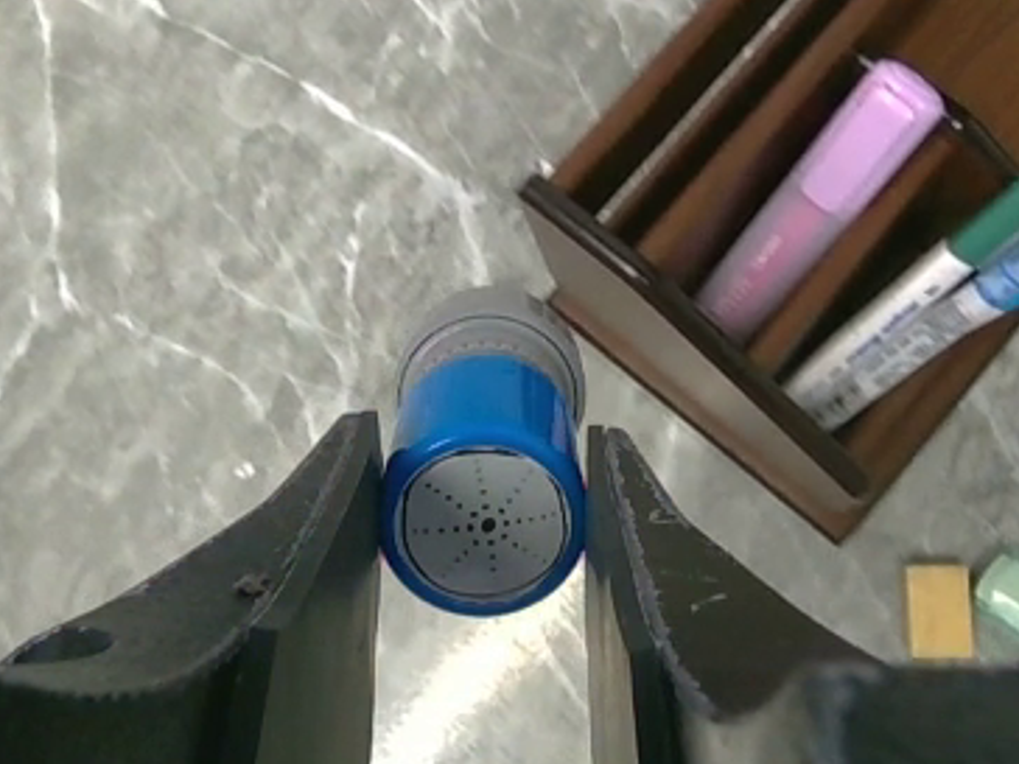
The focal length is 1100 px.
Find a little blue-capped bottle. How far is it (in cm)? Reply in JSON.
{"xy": [480, 510], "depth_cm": 14.0}
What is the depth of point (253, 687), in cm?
7.2
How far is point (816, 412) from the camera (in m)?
0.373
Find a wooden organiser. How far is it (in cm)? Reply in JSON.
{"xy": [670, 345], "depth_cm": 33.8}
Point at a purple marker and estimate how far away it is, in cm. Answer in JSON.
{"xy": [824, 191], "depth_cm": 32.6}
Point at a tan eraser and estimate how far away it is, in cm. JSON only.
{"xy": [939, 605], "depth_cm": 39.2}
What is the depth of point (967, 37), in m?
0.357
